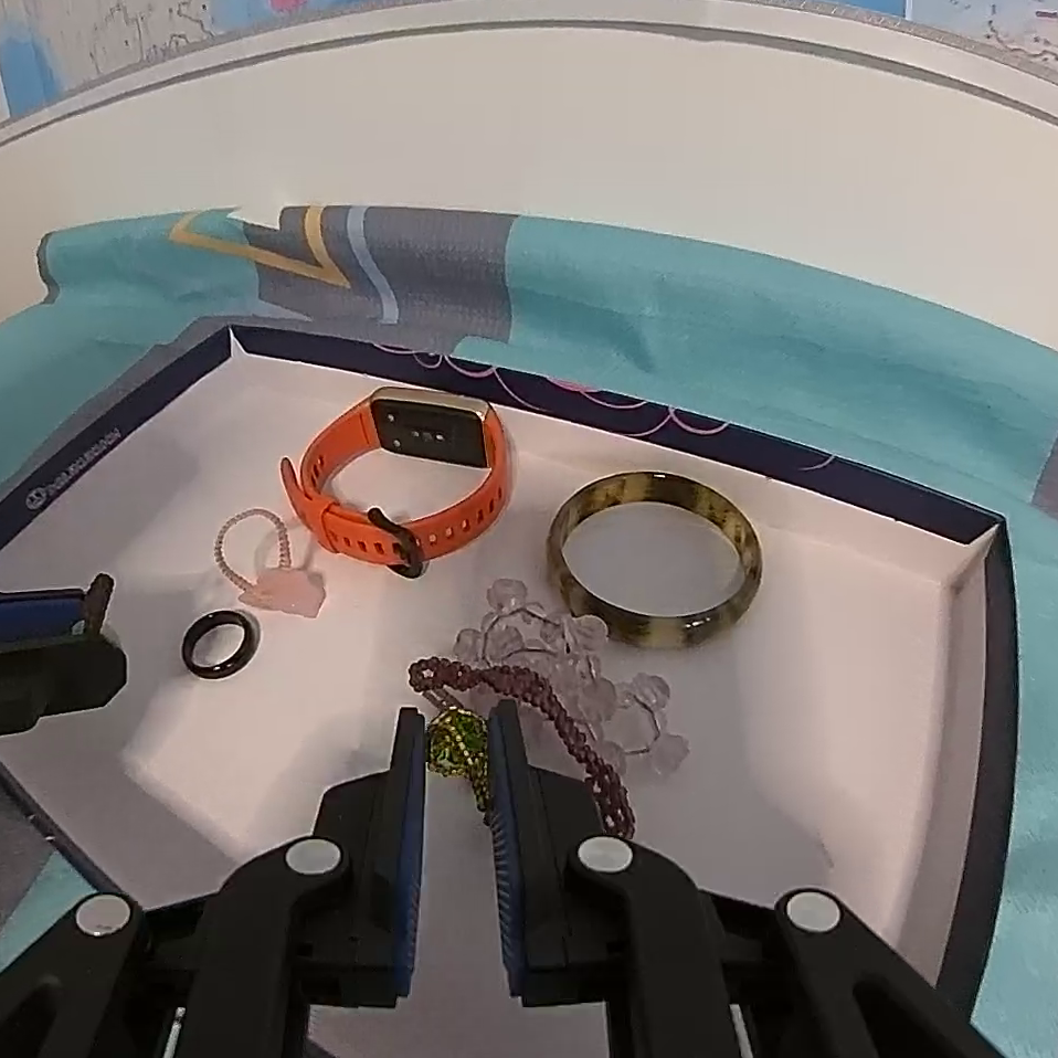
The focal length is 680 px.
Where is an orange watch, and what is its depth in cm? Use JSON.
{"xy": [406, 422], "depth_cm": 22.4}
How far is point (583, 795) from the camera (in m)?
0.098
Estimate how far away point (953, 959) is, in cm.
8.6
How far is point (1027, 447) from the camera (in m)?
0.199
